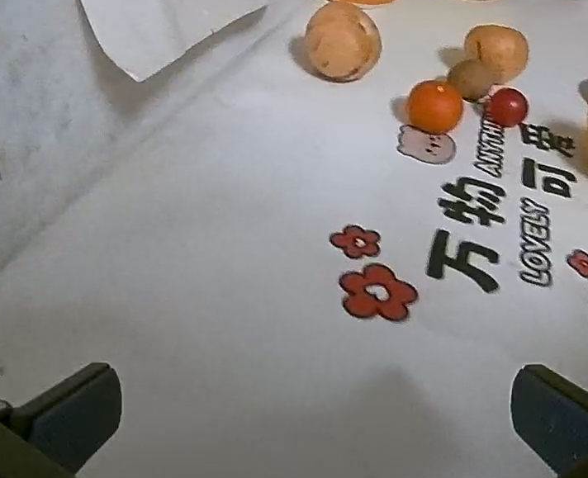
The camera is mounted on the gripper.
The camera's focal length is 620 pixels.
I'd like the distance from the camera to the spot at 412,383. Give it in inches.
8.1 inches
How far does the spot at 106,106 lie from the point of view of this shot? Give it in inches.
10.5 inches
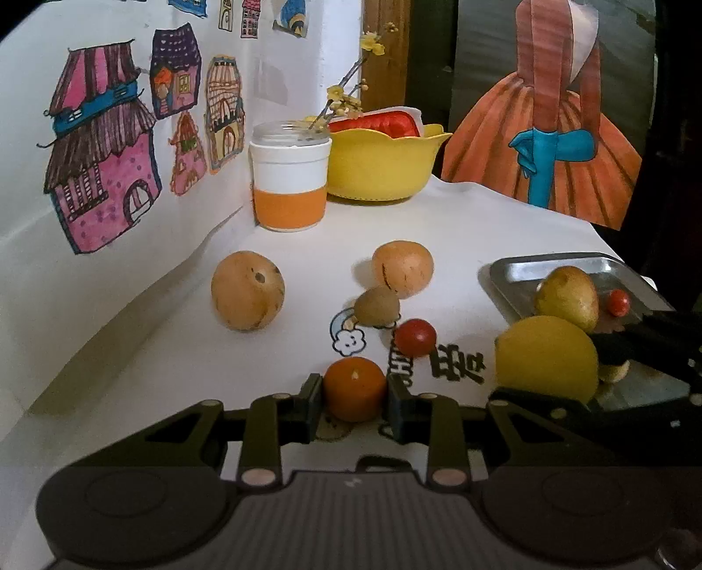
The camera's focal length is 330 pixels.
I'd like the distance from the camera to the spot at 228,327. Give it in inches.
8.1 inches
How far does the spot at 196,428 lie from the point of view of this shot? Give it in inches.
3.1 inches
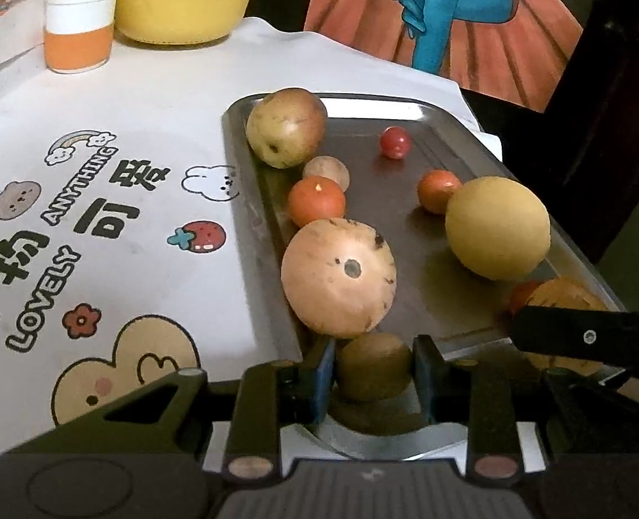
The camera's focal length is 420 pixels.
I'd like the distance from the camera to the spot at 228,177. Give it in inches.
10.4 inches
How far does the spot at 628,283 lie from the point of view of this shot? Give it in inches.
26.6 inches
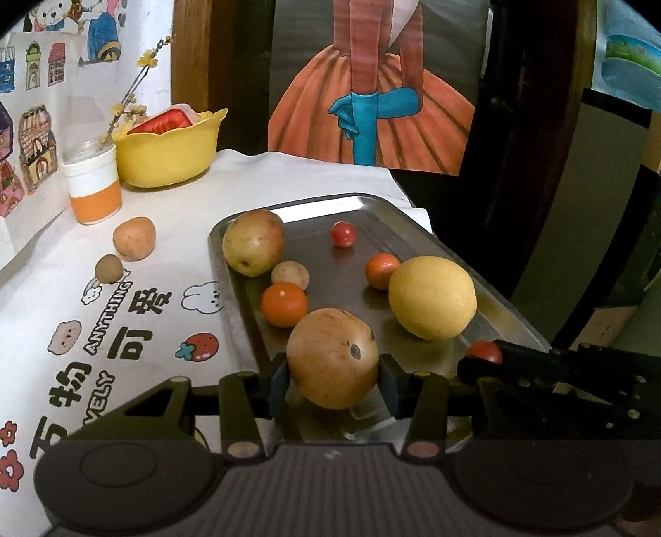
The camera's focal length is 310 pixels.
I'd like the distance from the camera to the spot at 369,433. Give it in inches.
6.2 inches
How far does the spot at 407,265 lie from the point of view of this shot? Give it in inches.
7.9 inches
